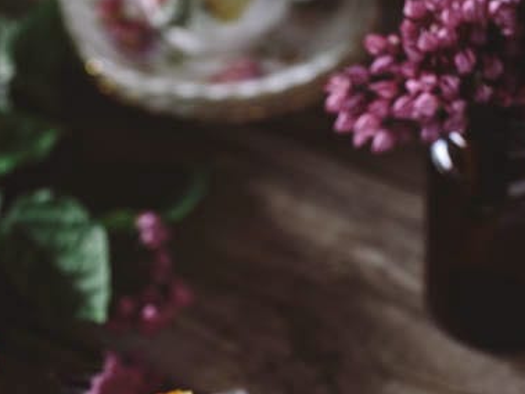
grip width for the green leaf at [58, 255]: 1.8 inches
estimated 3D distance, the green leaf at [58, 255] to the white saucer at [219, 78]: 5.5 inches
